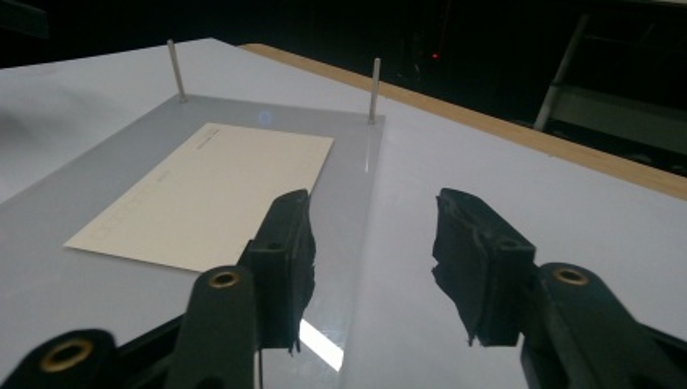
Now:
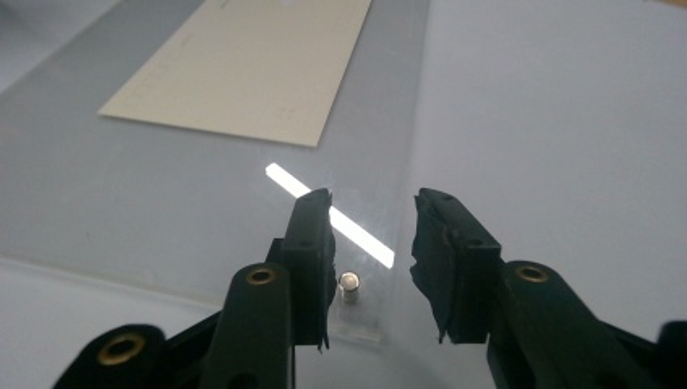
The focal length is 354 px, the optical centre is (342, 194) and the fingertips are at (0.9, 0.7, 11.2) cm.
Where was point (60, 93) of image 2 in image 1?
[30, 224]
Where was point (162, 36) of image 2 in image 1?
[141, 172]
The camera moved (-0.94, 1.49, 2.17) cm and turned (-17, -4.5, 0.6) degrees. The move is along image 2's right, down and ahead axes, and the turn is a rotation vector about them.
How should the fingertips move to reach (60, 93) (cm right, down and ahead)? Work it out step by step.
Same point in image 1: (30, 224)
Lens distortion: small, but there's too little parallax to triangulate reliably
Depth ≈ 21.7 cm
Right of the camera ≈ -17.5 cm
Down from the camera ≈ -6.3 cm
Offset = (right, down, depth) - fingertips = (-17.5, -6.3, 21.7) - (0.9, 0.7, 11.2) = (-18.4, -7.0, 10.5) cm
Would the fingertips close on that exact spot? no
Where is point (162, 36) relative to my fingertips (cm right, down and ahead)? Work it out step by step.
Same point in image 1: (141, 172)
Lens distortion: small
Corrected for the turn = (141, 172) rotated by (17, 4.5, -0.6) degrees = (164, 67)
Shift in y = 67 - 36 = 31 px
Pixels from centre = 67 - 194 = -127 px
Depth = (focal length * move down - pixels from centre * move ahead) / shift = (354 * 1.49 - (-127) * 2.17) / 31 = (527.46 - (-275.59)) / 31 = 803.05 / 31 = 25.9 cm
Right of the camera ≈ -13.3 cm
Down from the camera ≈ -11.7 cm
Offset = (right, down, depth) - fingertips = (-13.3, -11.7, 25.9) - (0.9, 0.7, 11.2) = (-14.2, -12.4, 14.7) cm
Would the fingertips close on that exact spot? no
